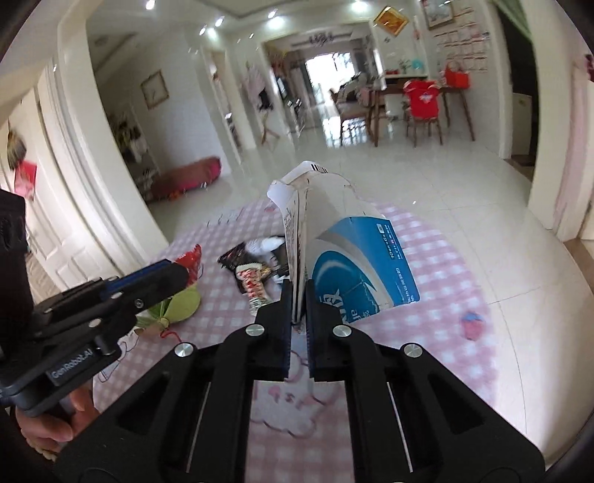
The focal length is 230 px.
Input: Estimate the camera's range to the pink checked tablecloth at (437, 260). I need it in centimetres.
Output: About 23 cm from the camera.
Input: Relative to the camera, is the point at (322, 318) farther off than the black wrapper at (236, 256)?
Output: No.
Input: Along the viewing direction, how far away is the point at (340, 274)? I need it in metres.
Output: Looks like 0.11 m.
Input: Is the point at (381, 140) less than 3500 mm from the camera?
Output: Yes.
